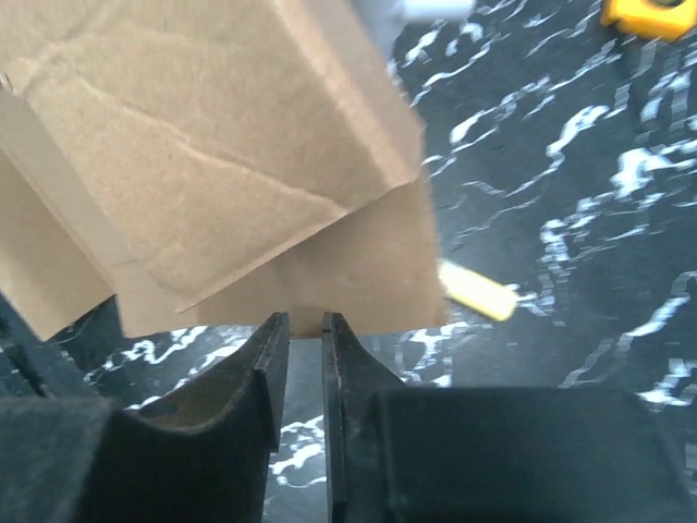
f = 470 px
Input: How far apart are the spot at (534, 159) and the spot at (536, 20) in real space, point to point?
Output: approx. 0.109 m
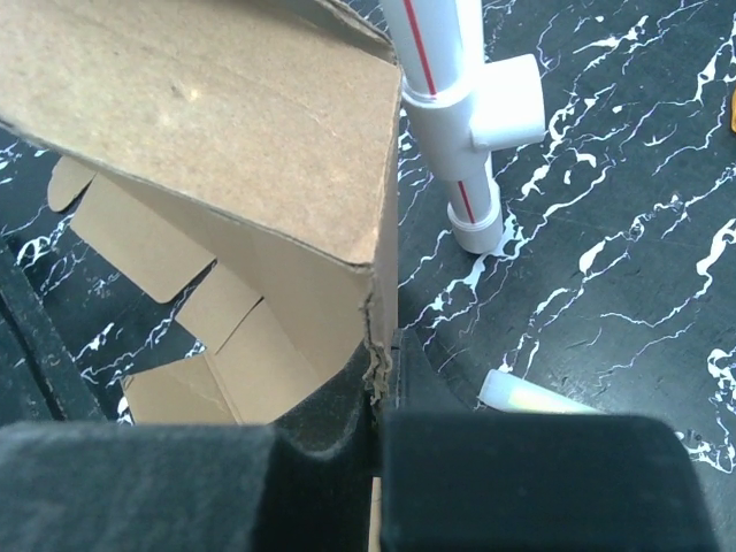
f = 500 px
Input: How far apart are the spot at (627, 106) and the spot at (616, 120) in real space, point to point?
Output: approx. 0.014 m
